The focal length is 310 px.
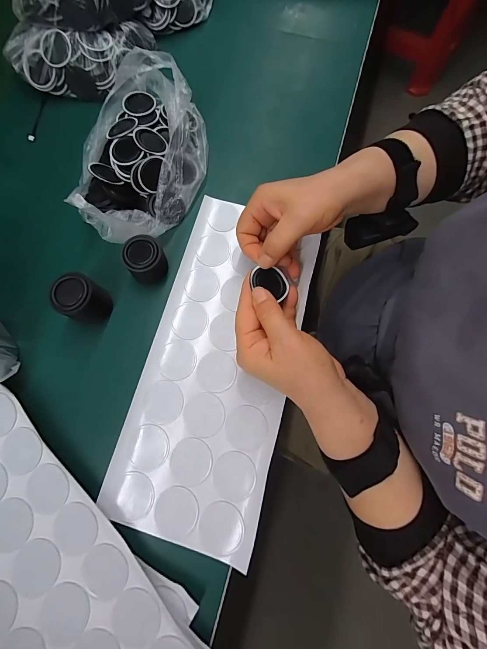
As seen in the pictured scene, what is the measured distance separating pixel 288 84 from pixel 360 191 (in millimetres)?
238

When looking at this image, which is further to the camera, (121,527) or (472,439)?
(121,527)

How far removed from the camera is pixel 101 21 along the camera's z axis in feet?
1.034

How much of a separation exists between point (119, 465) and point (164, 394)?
7.1 cm

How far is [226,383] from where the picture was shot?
1.043 feet

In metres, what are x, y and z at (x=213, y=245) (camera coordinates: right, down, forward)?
(-0.035, -0.093, 0.339)

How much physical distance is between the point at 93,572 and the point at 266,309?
26.0 centimetres

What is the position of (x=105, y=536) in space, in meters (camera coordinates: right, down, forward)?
(-0.118, 0.173, 0.286)

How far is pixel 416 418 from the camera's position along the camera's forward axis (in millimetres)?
262

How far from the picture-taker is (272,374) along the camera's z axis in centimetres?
25.3

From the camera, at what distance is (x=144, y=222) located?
322mm

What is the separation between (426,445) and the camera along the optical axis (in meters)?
0.251

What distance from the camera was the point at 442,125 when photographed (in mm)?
270

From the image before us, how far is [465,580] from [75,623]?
290 millimetres

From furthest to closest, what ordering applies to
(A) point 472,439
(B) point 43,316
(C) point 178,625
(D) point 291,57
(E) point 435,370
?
(D) point 291,57, (B) point 43,316, (C) point 178,625, (E) point 435,370, (A) point 472,439

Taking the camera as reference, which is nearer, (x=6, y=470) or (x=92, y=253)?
(x=6, y=470)

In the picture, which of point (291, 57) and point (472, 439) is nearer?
point (472, 439)

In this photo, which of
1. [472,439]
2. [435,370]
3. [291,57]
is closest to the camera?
[472,439]

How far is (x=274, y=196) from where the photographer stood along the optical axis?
0.263 metres

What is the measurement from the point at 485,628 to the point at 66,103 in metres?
0.615

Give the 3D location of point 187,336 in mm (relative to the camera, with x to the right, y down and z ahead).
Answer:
(-60, 8, 324)

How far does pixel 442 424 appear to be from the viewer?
0.238 meters

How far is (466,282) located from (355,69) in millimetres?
347
